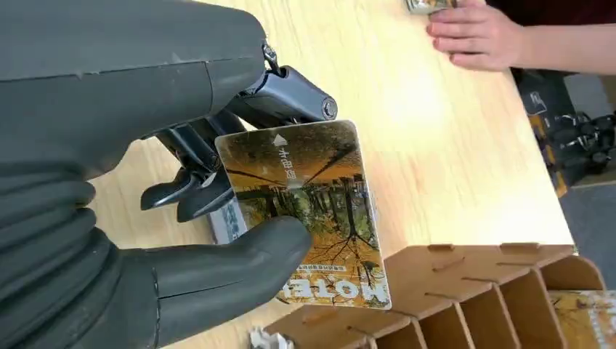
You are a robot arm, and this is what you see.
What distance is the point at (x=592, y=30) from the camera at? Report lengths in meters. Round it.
0.43
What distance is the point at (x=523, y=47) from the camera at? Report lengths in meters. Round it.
0.45
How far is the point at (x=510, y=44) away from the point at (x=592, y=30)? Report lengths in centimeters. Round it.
11
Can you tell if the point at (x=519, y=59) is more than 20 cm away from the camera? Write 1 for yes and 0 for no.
1
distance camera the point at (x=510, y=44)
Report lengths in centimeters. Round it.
44
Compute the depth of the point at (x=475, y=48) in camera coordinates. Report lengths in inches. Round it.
17
